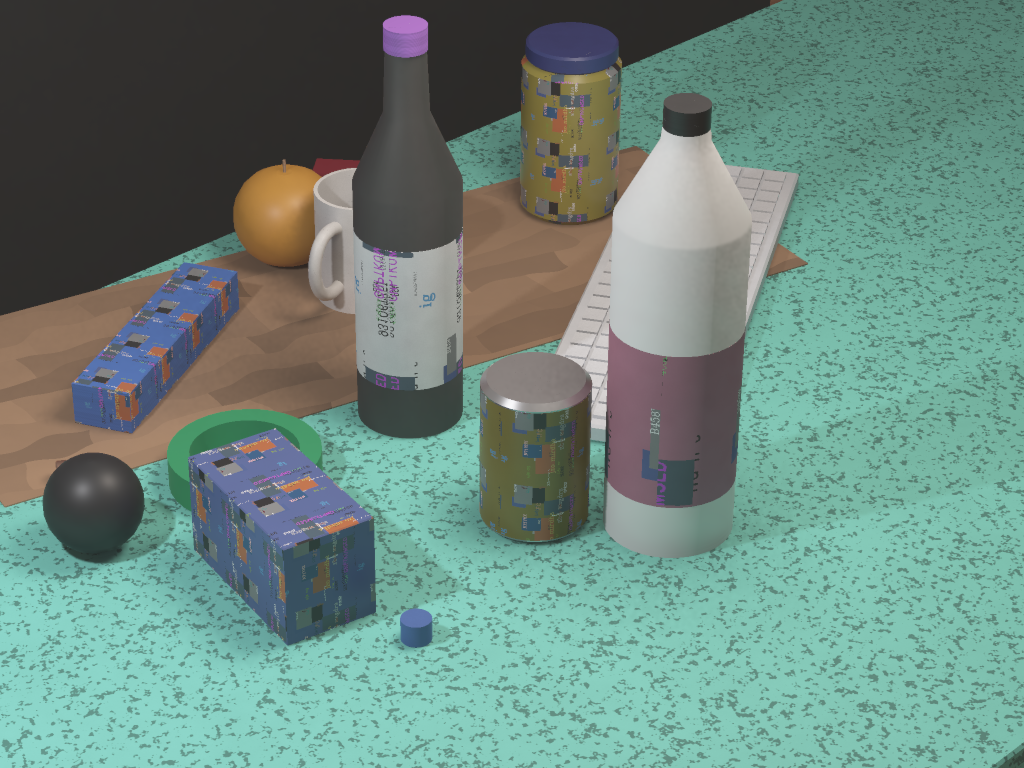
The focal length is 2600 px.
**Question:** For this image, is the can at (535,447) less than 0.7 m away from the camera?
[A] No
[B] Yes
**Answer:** A

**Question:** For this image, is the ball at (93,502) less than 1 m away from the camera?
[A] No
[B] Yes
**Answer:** A

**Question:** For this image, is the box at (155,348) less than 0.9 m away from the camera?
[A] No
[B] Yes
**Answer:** A

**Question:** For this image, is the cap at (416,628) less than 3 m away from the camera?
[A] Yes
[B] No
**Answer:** A

